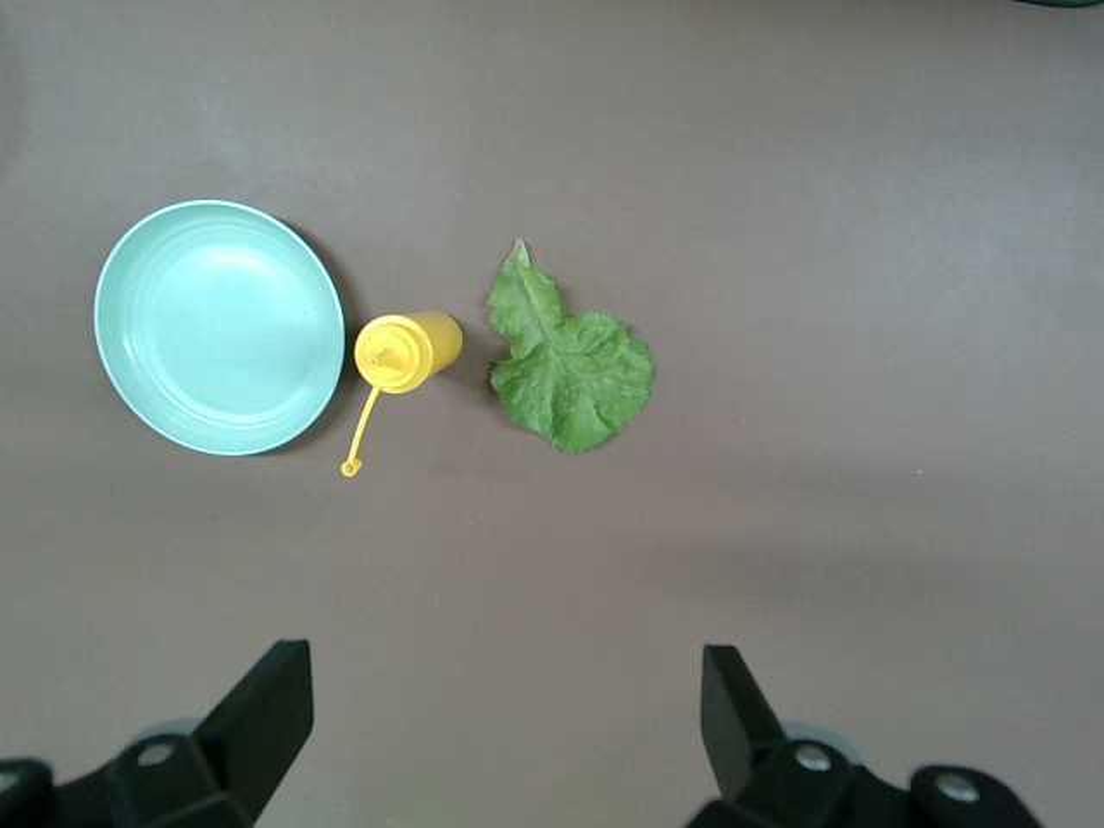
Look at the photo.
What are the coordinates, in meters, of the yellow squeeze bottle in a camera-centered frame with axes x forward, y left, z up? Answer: (0.393, 0.091, 0.040)
